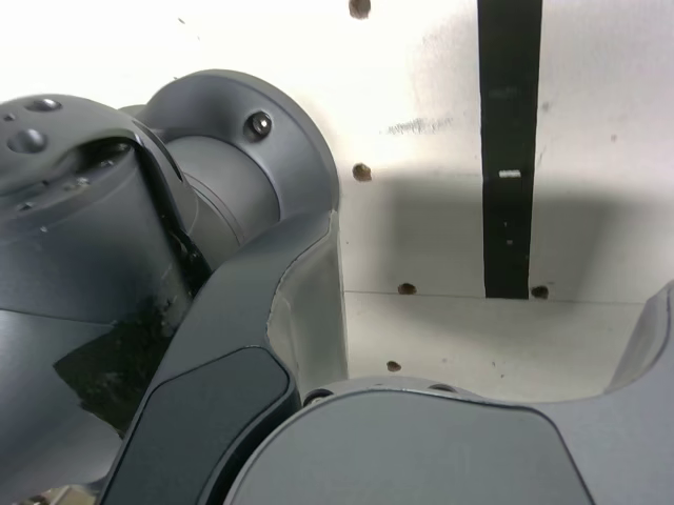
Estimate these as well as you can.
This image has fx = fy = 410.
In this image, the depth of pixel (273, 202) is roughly 0.180 meters.
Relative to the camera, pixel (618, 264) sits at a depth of 0.177 meters.
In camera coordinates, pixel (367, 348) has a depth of 0.260 meters.
